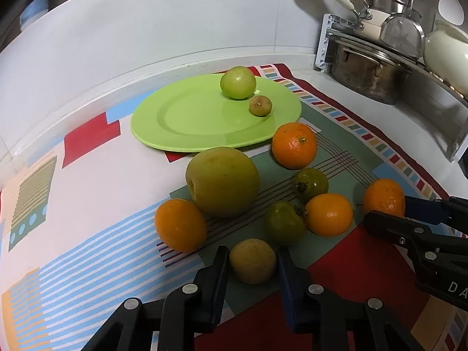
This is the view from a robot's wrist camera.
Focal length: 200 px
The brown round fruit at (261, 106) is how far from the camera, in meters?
I'd say 0.212 m.
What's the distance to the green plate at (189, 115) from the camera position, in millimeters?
The depth is 226 mm.
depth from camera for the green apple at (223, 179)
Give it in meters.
I'd estimate 0.117 m.
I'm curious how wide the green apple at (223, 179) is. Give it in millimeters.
Close to 47 mm.
